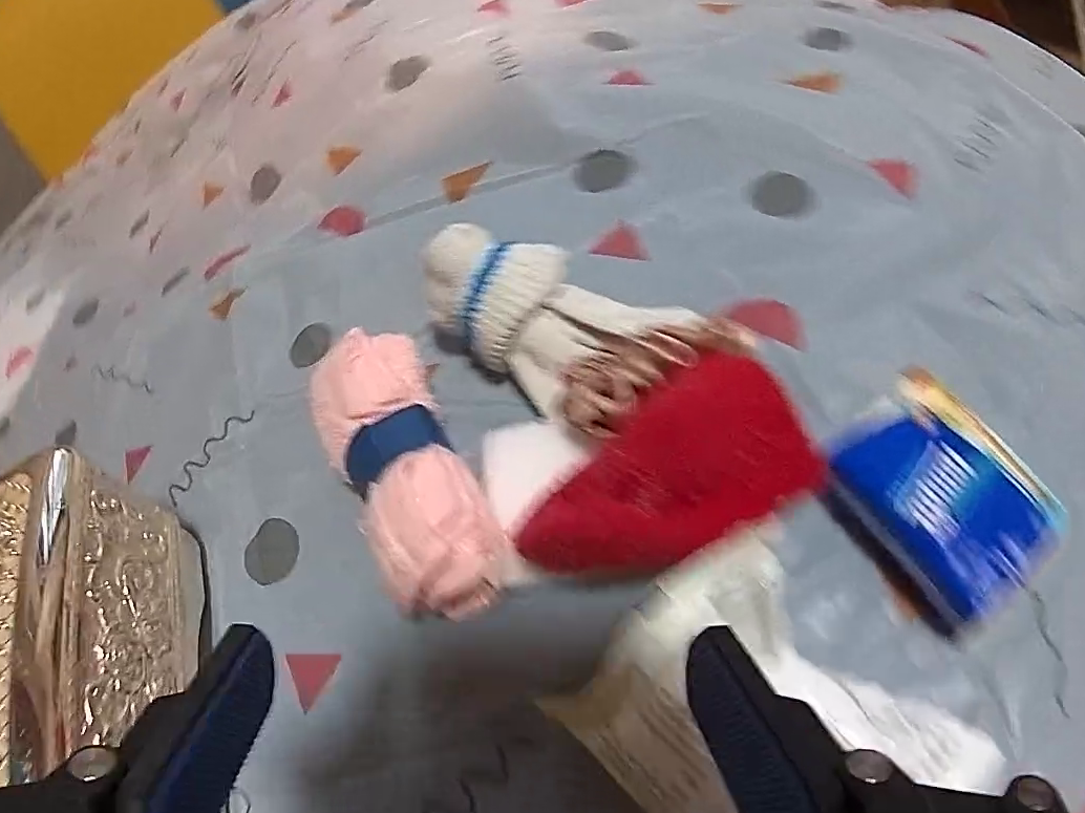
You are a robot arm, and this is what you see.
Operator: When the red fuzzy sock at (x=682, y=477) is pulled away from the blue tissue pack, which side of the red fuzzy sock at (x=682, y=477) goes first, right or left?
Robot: Left.
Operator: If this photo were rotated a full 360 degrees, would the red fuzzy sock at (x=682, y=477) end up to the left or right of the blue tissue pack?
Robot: Left.
